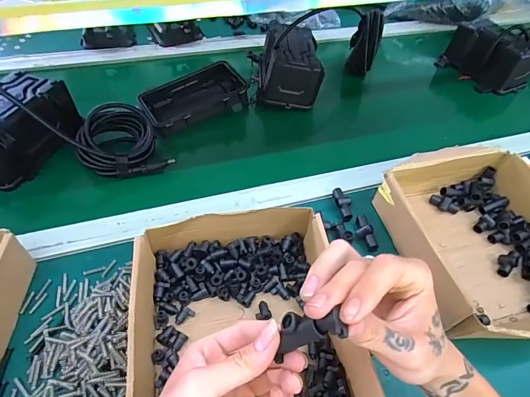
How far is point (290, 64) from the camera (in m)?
0.61
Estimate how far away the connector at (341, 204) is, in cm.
49.1
